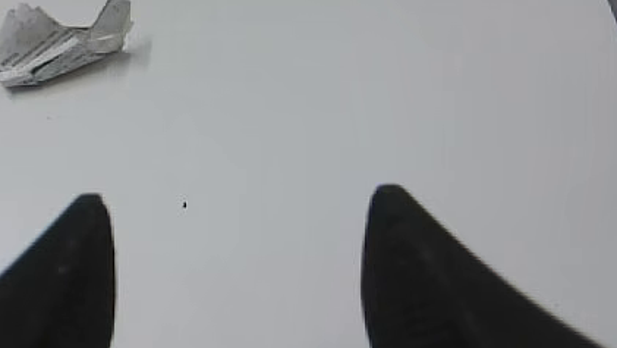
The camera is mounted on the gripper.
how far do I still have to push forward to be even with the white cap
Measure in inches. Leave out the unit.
no white cap visible
